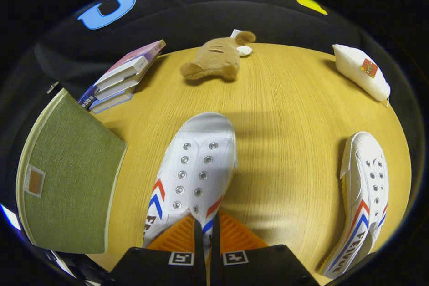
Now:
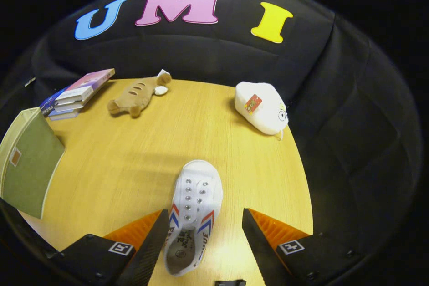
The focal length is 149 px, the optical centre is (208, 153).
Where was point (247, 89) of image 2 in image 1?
[350, 52]
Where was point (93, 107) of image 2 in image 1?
[153, 83]
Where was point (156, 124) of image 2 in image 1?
[268, 86]
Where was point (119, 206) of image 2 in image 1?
[262, 223]
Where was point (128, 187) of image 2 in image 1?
[273, 187]
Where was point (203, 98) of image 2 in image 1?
[297, 59]
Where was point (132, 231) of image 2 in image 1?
on the gripper
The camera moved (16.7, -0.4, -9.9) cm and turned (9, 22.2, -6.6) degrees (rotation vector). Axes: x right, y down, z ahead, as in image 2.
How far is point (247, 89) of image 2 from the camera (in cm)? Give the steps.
In image 1: (350, 52)
Lens distortion: too large to triangulate
Depth by eye ≈ 36.9 cm
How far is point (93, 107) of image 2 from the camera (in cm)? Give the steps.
In image 1: (153, 83)
Lens distortion: too large to triangulate
Depth by eye ≈ 41.1 cm
